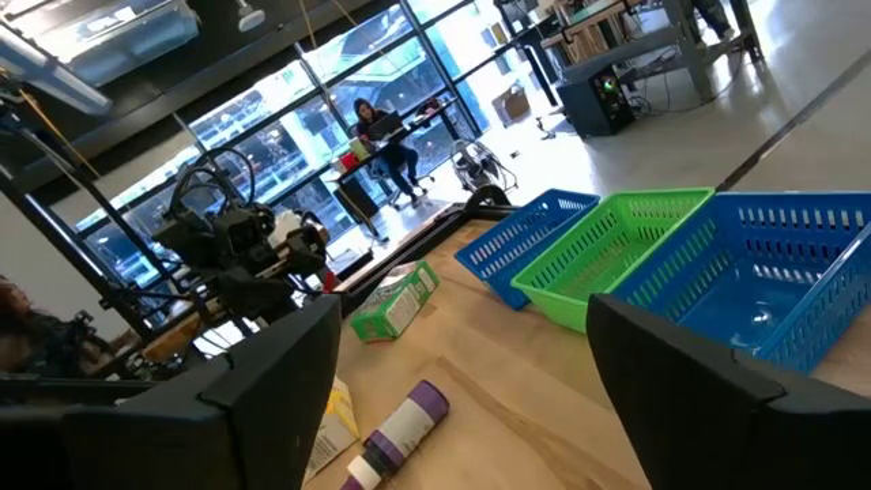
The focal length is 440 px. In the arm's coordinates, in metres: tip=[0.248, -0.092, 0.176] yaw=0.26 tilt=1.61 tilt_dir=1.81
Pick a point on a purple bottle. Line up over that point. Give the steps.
Purple bottle: at (395, 440)
Where the gripper would land: below the picture
Offset right in the picture ≈ -0.151 m
Offset up in the picture ≈ 0.192 m
Picture right, in the arm's axes = (cos(yaw), sin(yaw)) = (cos(0.26), sin(0.26)) = (0.966, 0.257)
Picture up, in the arm's axes = (-sin(yaw), cos(yaw)) = (-0.257, 0.966)
Move = offset right · picture right + offset up · picture up = -0.151 · (0.966, 0.257) + 0.192 · (-0.257, 0.966) = (-0.195, 0.147) m
Goal = tip + move = (0.248, -0.092) + (-0.195, 0.147) = (0.053, 0.055) m
Distance to move = √((-0.195)² + 0.147²) = 0.244 m
Lined up to begin with (within 0.02 m)? 0.244 ≥ 0.02, so no
